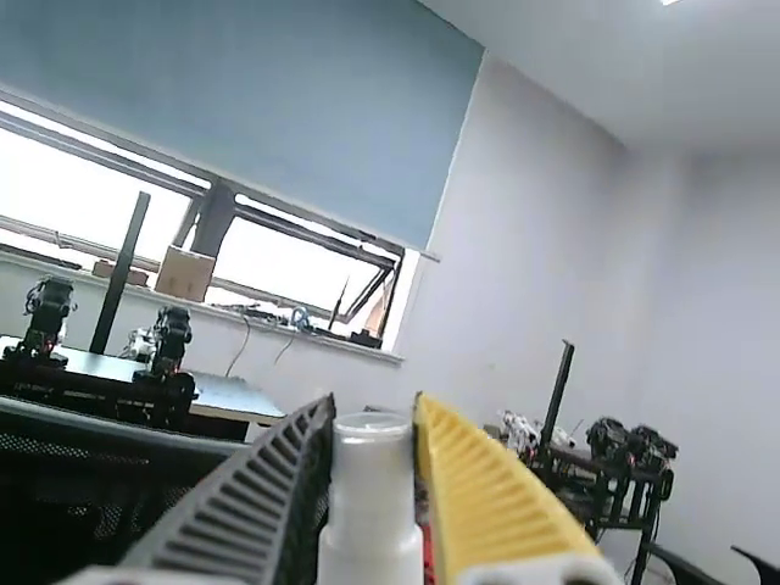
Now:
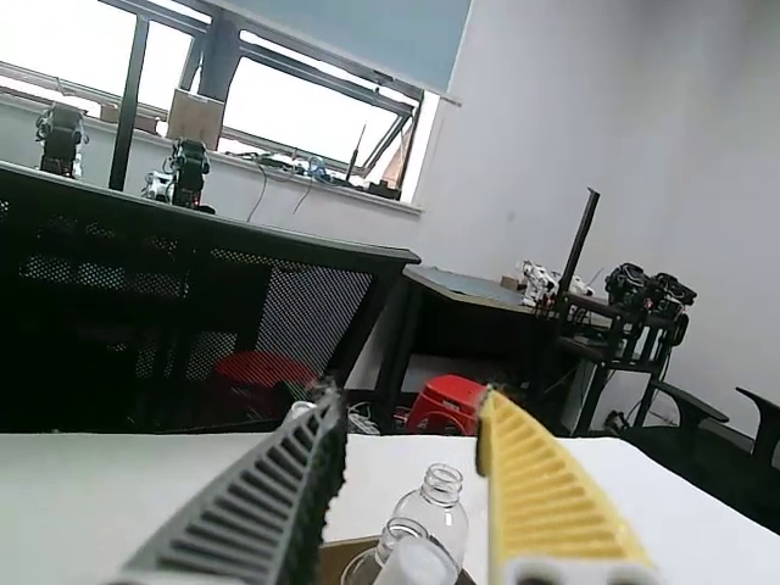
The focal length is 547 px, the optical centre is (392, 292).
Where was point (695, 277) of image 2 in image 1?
[675, 429]
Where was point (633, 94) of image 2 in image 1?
[599, 251]
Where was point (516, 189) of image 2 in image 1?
[494, 338]
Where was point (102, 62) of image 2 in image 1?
[103, 220]
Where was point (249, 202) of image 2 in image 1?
[230, 354]
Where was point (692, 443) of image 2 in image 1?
out of view
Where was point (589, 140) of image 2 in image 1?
[561, 293]
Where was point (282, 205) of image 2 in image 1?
[263, 355]
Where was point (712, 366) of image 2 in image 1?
[702, 523]
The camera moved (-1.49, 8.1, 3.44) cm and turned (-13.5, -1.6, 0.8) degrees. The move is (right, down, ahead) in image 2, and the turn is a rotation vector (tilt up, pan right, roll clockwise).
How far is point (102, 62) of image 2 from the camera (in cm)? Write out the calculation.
In image 1: (103, 220)
Lens distortion: small
With the camera's turn undone = (103, 220) rotated by (13.5, 1.6, -0.8) degrees = (104, 88)
Disparity in y = 88 − 62 = 26 px
Pixels from centre = 88 − 292 = -204 px
Depth = (focal length × move down − pixels from centre × move ahead) / disparity = (547 × 8.1 − (-204) × 3.44) / 26 = (4430.7 − (-701.76)) / 26 = 5132.46 / 26 = 197.4 cm
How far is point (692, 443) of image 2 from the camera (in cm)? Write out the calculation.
In image 1: out of view, so can't triangulate
Estimated depth ≈ 186.0 cm
